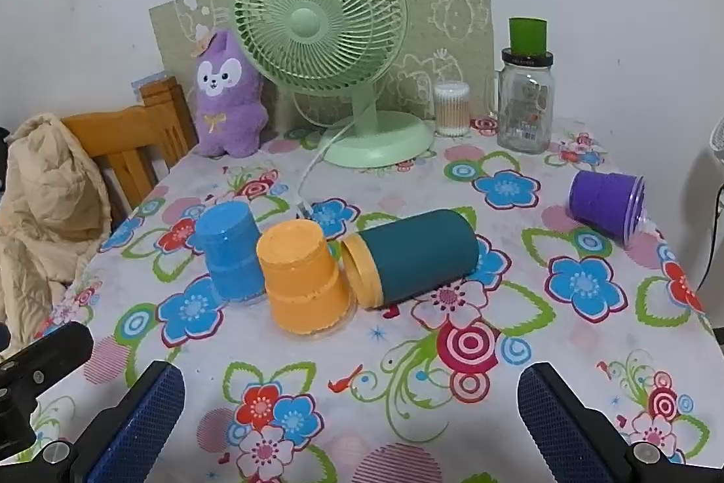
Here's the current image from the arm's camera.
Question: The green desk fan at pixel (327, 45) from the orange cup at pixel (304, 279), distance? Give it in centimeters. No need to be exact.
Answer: approx. 28 cm

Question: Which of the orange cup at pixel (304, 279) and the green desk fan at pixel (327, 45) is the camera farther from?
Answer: the green desk fan

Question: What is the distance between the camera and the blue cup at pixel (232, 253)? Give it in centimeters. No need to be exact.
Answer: approx. 34 cm

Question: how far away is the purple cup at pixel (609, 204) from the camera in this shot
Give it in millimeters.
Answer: approx. 339 mm

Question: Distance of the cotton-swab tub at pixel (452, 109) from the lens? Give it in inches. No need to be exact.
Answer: approx. 22 in

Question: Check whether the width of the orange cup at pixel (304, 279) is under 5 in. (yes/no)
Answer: yes

